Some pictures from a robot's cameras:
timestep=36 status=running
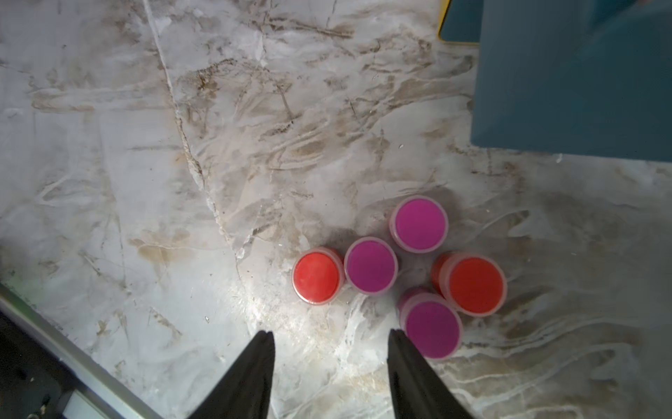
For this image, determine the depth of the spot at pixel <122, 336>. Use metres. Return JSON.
{"answer_m": 0.201}
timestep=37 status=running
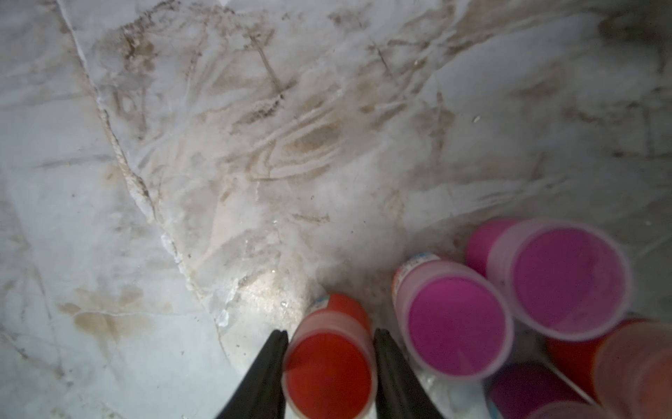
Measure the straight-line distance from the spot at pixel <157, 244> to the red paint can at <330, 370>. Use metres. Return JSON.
{"answer_m": 0.115}
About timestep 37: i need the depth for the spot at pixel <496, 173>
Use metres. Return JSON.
{"answer_m": 0.104}
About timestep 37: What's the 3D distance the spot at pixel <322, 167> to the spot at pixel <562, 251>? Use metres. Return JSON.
{"answer_m": 0.092}
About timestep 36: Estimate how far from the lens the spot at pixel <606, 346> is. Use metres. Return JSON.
{"answer_m": 0.152}
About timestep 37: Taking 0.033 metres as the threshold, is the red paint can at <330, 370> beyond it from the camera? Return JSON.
{"answer": true}
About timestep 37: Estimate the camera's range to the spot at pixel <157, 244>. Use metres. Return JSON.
{"answer_m": 0.130}
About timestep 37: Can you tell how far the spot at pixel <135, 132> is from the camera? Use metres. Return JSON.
{"answer_m": 0.133}
